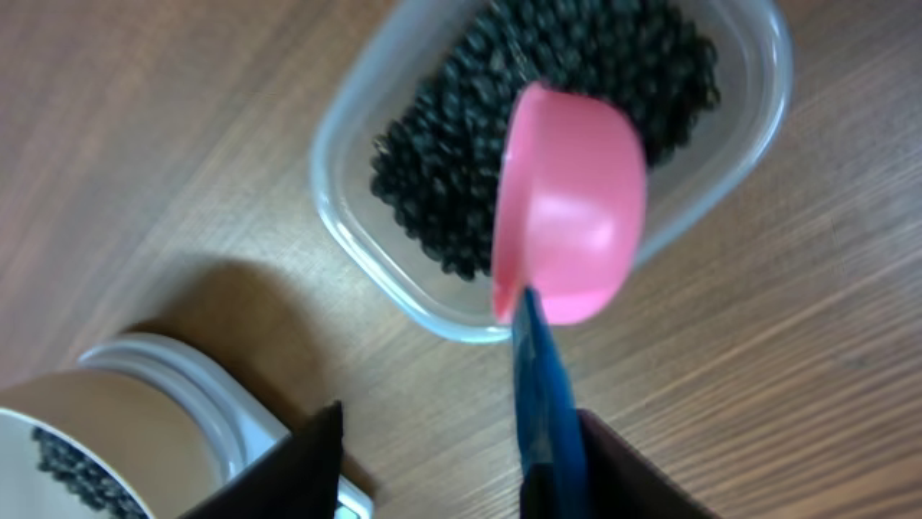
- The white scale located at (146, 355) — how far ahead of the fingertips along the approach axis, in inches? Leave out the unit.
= 6.9
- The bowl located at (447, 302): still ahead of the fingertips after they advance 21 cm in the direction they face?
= no
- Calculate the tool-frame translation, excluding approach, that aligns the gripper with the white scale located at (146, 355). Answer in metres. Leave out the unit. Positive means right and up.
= -0.203, -0.112
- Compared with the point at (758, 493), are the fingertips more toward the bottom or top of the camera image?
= top
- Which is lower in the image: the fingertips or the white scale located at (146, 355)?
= the fingertips
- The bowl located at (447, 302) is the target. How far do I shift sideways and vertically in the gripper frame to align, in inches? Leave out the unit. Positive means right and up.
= -0.2, -1.1
